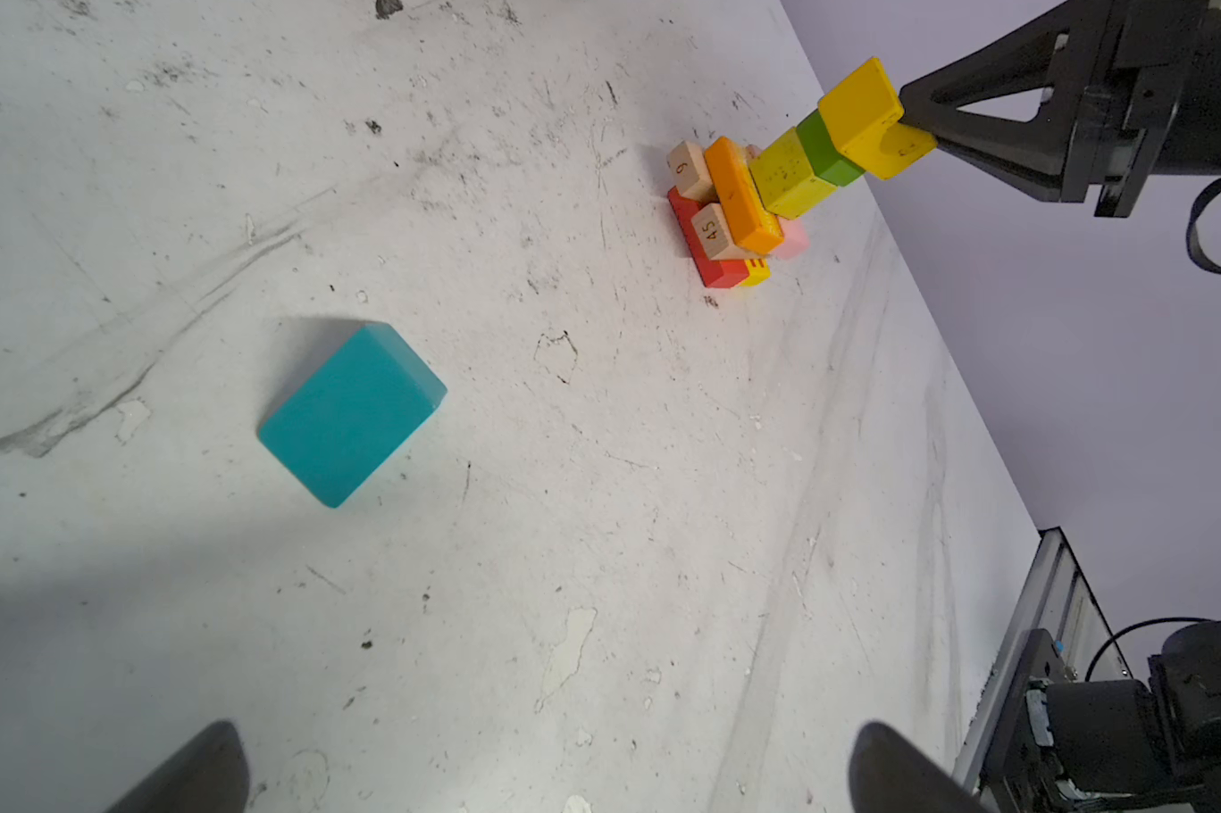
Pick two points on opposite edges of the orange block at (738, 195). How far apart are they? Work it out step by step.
Physical size: about 6.4 cm
Endpoints: (712, 144), (768, 253)
Apparent size = sqrt((768 - 712)^2 + (253 - 144)^2) = 123 px
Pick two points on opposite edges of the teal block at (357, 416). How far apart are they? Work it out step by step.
Physical size: about 2.9 cm
Endpoints: (314, 373), (393, 452)
Apparent size = sqrt((393 - 314)^2 + (452 - 373)^2) = 112 px
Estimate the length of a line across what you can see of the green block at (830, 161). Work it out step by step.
Physical size: about 3.9 cm
Endpoints: (801, 122), (847, 185)
Apparent size = sqrt((847 - 801)^2 + (185 - 122)^2) = 78 px
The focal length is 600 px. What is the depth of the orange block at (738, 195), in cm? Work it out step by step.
Distance = focal length * physical size / apparent size = 600 * 6.4 / 123 = 31.2 cm
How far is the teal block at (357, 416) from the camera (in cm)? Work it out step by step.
Distance = focal length * physical size / apparent size = 600 * 2.9 / 112 = 15.5 cm
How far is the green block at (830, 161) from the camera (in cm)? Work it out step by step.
Distance = focal length * physical size / apparent size = 600 * 3.9 / 78 = 30.0 cm
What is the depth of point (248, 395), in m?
0.169
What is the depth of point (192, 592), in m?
0.145
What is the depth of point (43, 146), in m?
0.157
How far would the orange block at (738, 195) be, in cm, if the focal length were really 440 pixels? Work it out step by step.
Distance = focal length * physical size / apparent size = 440 * 6.4 / 123 = 22.9 cm
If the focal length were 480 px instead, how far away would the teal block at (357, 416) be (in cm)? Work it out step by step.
Distance = focal length * physical size / apparent size = 480 * 2.9 / 112 = 12.4 cm
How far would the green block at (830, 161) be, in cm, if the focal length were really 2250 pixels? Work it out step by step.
Distance = focal length * physical size / apparent size = 2250 * 3.9 / 78 = 112.5 cm
